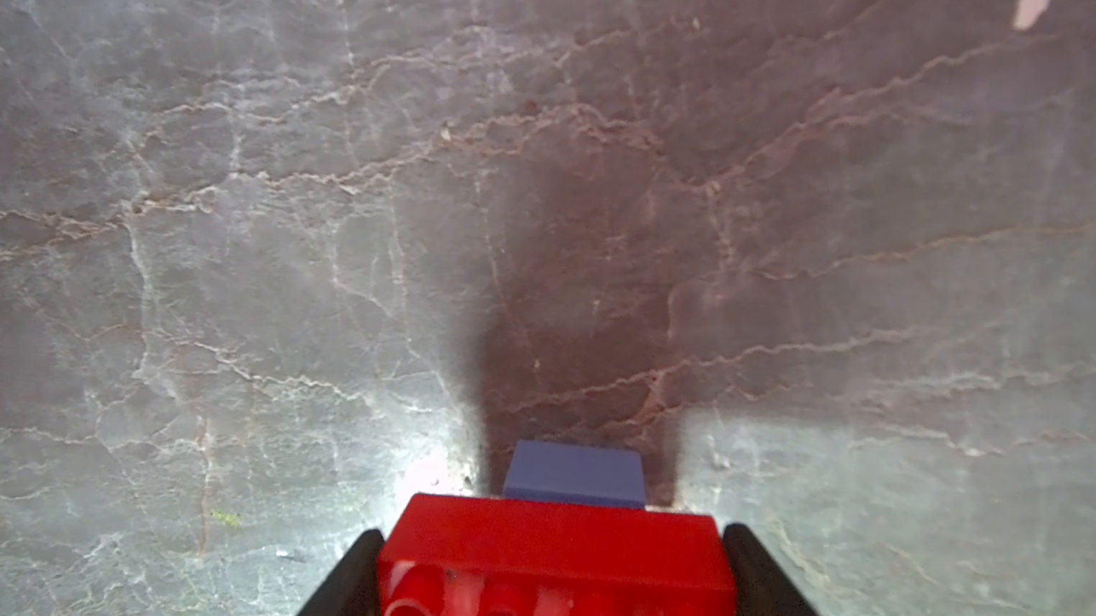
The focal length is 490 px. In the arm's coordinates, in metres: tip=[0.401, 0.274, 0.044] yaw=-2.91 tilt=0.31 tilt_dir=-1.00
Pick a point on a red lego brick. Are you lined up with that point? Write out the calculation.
Red lego brick: pixel (557, 612)
Going straight down, the gripper lands at: (559, 560)
Gap right in the image ≈ 0.001 m
Gap up in the image ≈ 0.000 m
Image right, in the arm's axes = (cos(yaw), sin(yaw)) = (cos(-2.91), sin(-2.91)) = (-0.973, -0.230)
Image up, in the arm's axes = (-sin(yaw), cos(yaw)) = (0.230, -0.973)
Move = gap right × image right + gap up × image up = 0.001 × (-0.973, -0.230) + 0.000 × (0.230, -0.973) = (-0.001, 0.000) m
New position = tip + move = (0.401, 0.274) + (-0.001, 0.000) = (0.400, 0.274) m
Length of the move = √((-0.001)² + 0.000²) = 0.001 m
Lined up (within 0.02 m)? 0.001 < 0.02, so yes
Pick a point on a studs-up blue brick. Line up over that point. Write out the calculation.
Studs-up blue brick: pixel (562, 475)
Going straight down, the gripper lands at: (559, 560)
Gap right in the image ≈ -0.001 m
Gap up in the image ≈ 0.008 m
Image right, in the arm's axes = (cos(yaw), sin(yaw)) = (cos(-2.91), sin(-2.91)) = (-0.973, -0.230)
Image up, in the arm's axes = (-sin(yaw), cos(yaw)) = (0.230, -0.973)
Move = gap right × image right + gap up × image up = -0.001 × (-0.973, -0.230) + 0.008 × (0.230, -0.973) = (0.003, -0.008) m
New position = tip + move = (0.401, 0.274) + (0.003, -0.008) = (0.404, 0.266) m
Length of the move = √(0.003² + (-0.008)²) = 0.009 m
Lined up before moving (within 0.02 m)? 0.009 < 0.02, so yes
